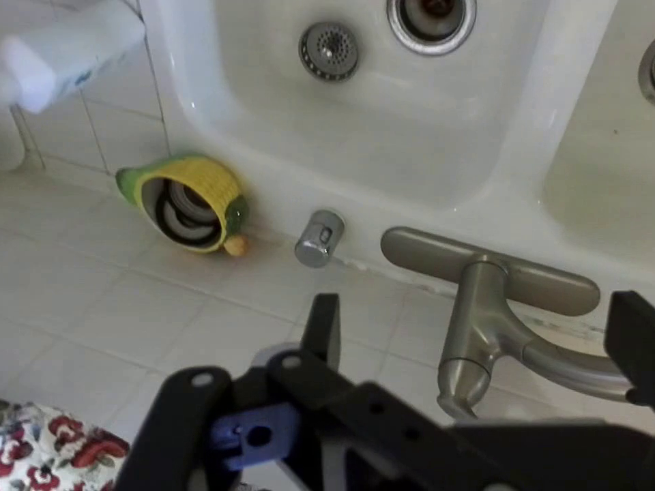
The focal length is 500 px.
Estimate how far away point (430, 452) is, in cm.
8.0
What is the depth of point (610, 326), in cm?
15.8
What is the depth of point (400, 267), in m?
0.618
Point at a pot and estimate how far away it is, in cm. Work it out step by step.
Position in the image: (209, 179)
Edges: (178, 243), (185, 154)
Apparent span = √((185 - 178)² + (243 - 154)²) = 89 px
Real span ≈ 10.8 cm
Distance from the camera = focal length · real span / apparent span = 500 · 10.8 / 89 = 60.7 cm
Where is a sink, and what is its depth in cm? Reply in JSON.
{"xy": [560, 116], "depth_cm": 42.1}
